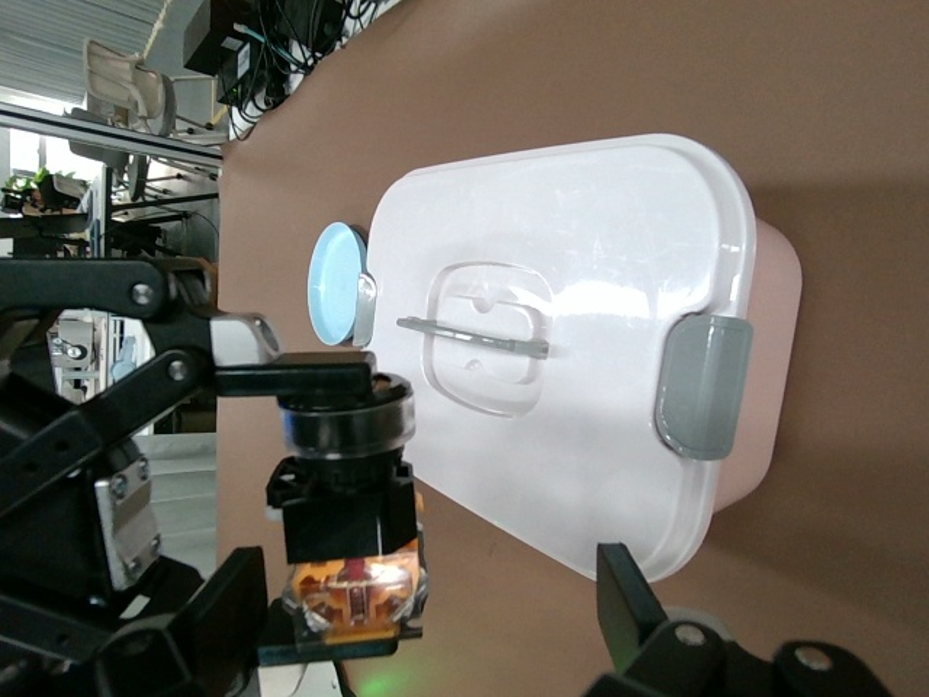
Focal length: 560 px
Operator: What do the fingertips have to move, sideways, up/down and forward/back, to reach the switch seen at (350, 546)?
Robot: left by 0.018 m, up by 0.016 m, back by 0.027 m
